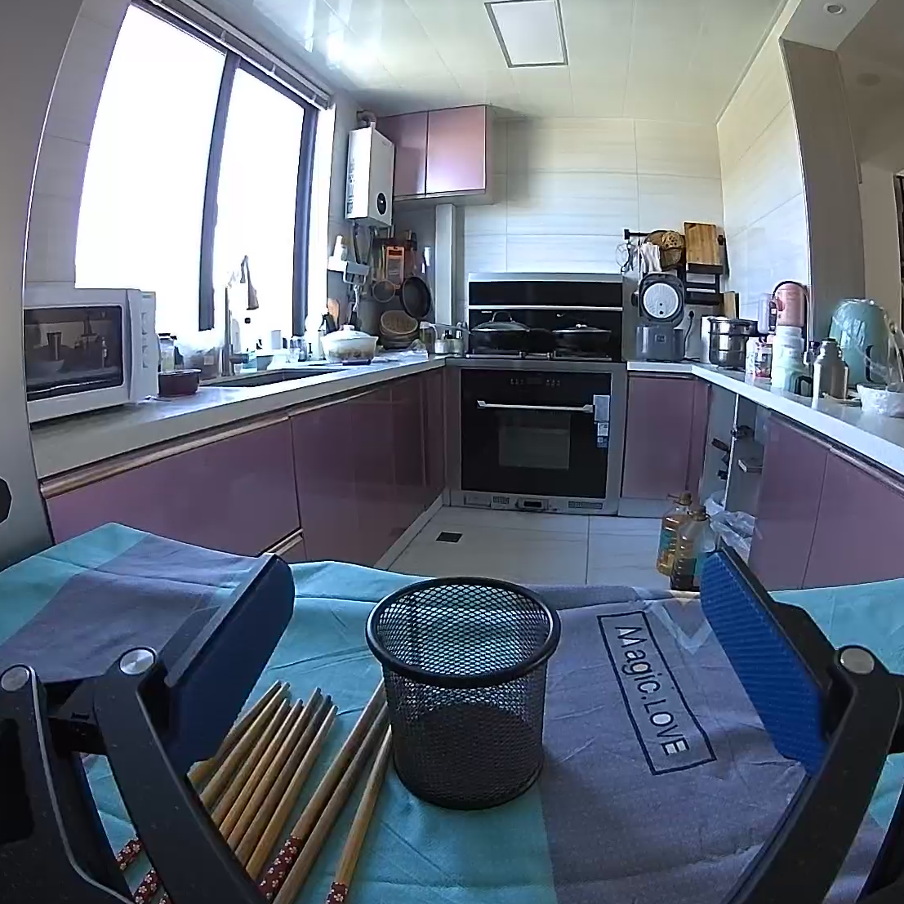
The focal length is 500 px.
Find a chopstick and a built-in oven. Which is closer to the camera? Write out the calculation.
Chopstick: at (361, 820), depth ≈ 17.4 cm
Built-in oven: at (538, 433), depth ≈ 259.0 cm
Depths: 17.4 < 259.0
Answer: chopstick
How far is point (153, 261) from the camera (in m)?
1.41
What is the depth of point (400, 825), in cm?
17.7
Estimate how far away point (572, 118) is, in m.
2.74
